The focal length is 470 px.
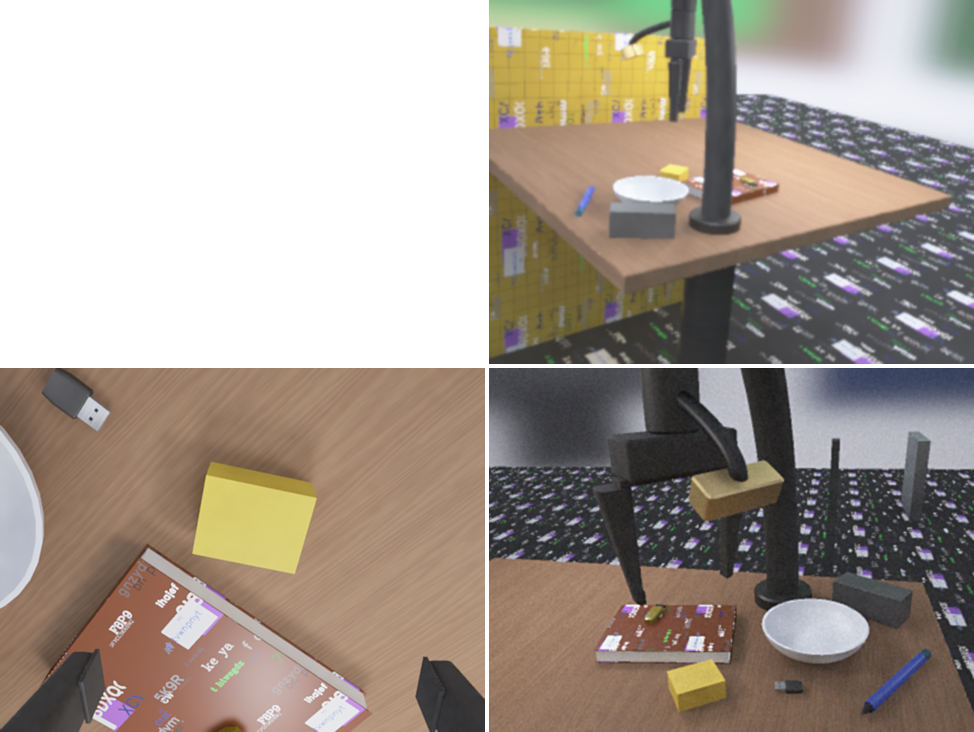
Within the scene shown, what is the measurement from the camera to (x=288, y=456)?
9.64 inches

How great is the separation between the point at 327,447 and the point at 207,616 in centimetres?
11.3

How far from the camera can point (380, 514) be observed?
0.257m

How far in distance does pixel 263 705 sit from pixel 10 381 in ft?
0.753

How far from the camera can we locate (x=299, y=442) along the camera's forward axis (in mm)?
241

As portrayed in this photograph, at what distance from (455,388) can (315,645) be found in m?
0.164

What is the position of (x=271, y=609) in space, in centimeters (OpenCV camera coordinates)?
(1.8, 3.6, 28.6)

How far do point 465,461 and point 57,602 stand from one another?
0.802 ft

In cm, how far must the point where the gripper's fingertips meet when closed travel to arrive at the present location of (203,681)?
16.1

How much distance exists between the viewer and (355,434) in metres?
0.239

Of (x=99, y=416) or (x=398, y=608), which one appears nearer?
(x=99, y=416)

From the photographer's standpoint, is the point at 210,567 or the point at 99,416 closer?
the point at 99,416

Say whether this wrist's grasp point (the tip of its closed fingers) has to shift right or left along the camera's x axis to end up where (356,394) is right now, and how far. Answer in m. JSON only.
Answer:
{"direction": "right", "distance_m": 0.051}

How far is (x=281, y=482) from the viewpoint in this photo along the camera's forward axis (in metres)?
0.241

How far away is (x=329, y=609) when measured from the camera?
0.285m

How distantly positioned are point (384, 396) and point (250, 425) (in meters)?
0.067

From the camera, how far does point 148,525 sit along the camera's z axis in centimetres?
26.5

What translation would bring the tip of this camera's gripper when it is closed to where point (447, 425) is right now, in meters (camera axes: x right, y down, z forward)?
(0.097, -0.097, 0.098)

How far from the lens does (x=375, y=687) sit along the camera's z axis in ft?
1.017

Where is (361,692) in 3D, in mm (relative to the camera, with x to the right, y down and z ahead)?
(78, 94, 311)

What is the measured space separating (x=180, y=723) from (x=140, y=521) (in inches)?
5.33

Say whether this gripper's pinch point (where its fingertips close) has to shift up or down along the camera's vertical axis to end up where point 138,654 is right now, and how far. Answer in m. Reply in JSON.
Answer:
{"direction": "down", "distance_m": 0.027}

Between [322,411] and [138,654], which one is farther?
[138,654]

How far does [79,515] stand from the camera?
26.4cm

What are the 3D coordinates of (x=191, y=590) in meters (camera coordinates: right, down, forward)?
(-0.029, 0.022, 0.267)
